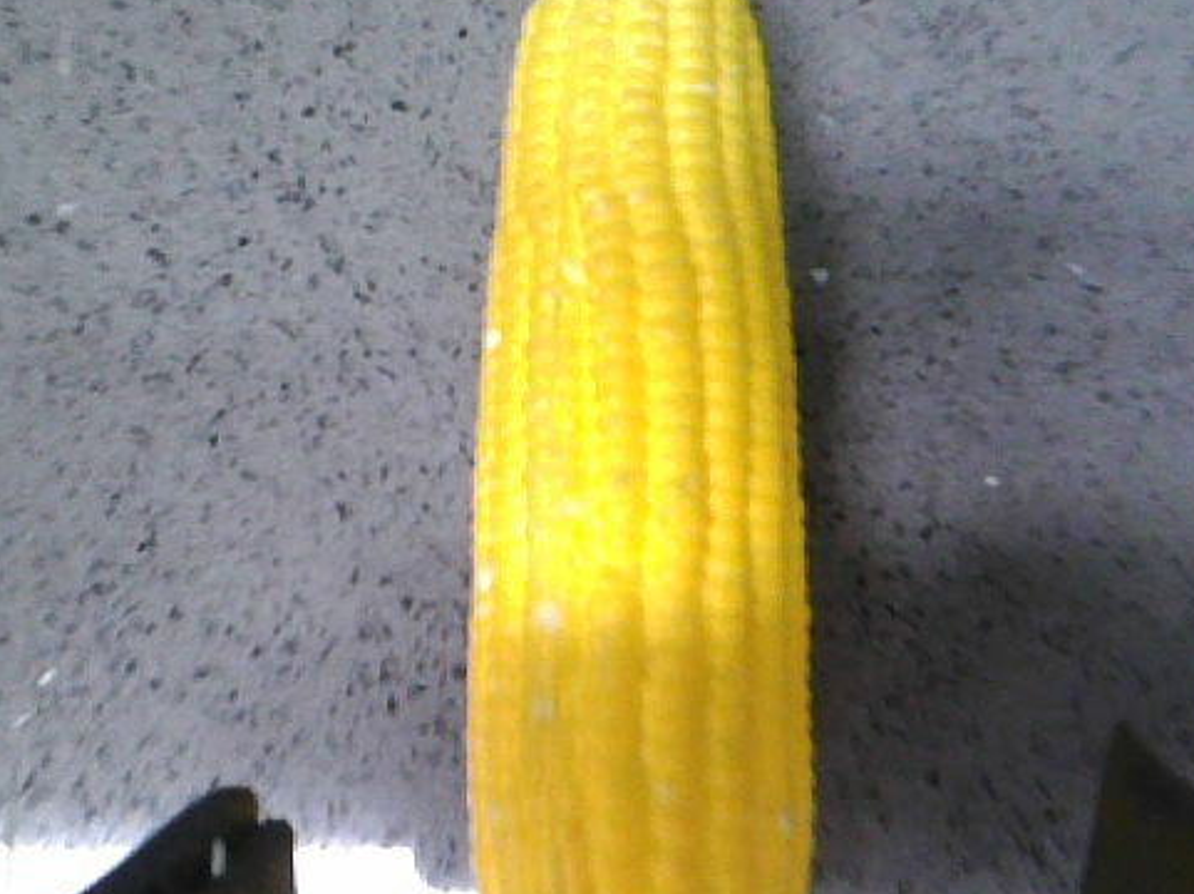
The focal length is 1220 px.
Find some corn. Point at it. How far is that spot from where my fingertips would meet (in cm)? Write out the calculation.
Where the fingertips would meet: pixel (693, 867), depth ≈ 11.7 cm
Corn: pixel (639, 761), depth ≈ 16.5 cm
Ahead = object depth - fingertip depth = 16.5 - 11.7 = 4.8 cm
Right of the fingertips ≈ -0.6 cm
Down from the fingertips ≈ -0.1 cm
Total distance = √(ahead² + right² + down²) = √(4.8² + (-0.6)² + (-0.1)²) = 4.8 cm
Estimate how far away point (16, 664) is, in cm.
20.9
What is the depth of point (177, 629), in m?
0.210
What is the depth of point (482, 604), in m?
0.177
